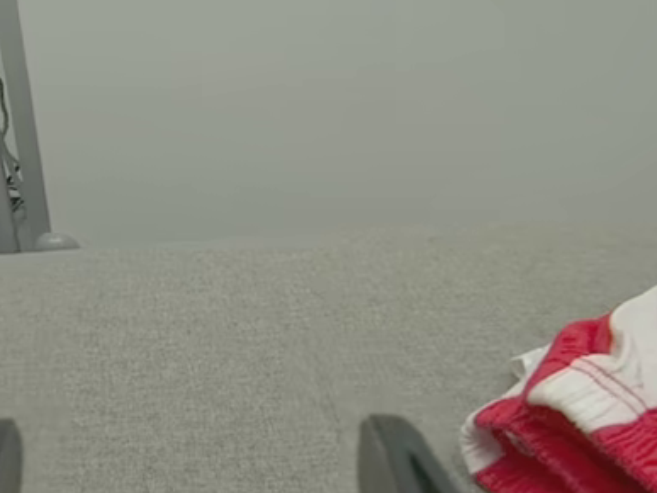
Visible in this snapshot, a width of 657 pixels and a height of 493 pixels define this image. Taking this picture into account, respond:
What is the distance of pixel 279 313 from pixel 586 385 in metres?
0.147

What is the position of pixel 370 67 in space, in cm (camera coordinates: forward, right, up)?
(70.3, 2.9, 13.9)

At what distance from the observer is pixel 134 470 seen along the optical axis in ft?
0.818

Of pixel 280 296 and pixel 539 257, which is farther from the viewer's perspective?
pixel 539 257

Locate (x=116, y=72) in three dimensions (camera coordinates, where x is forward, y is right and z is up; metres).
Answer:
(0.668, -0.168, 0.137)

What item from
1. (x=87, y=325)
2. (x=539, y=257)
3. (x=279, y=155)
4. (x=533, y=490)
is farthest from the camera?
(x=279, y=155)

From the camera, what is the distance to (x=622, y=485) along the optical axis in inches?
8.85

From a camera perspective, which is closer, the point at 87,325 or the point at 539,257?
the point at 87,325

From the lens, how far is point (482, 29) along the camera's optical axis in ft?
2.321

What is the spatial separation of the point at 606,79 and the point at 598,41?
0.104 ft

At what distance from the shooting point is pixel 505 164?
75.4 centimetres

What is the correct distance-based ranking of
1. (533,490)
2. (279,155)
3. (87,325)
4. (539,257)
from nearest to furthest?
1. (533,490)
2. (87,325)
3. (539,257)
4. (279,155)

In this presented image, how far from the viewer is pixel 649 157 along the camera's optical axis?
0.774m

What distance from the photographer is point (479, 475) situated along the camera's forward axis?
256mm

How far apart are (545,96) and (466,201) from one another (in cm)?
10.1

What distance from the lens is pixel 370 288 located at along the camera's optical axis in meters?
0.376

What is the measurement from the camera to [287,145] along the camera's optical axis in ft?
2.346

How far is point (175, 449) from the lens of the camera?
0.260 meters

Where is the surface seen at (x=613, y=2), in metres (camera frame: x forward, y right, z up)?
(0.718, 0.211, 0.182)

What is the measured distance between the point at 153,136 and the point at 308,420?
46.0cm

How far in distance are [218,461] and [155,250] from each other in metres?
0.203

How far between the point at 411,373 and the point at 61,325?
143 mm

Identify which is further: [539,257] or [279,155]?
[279,155]
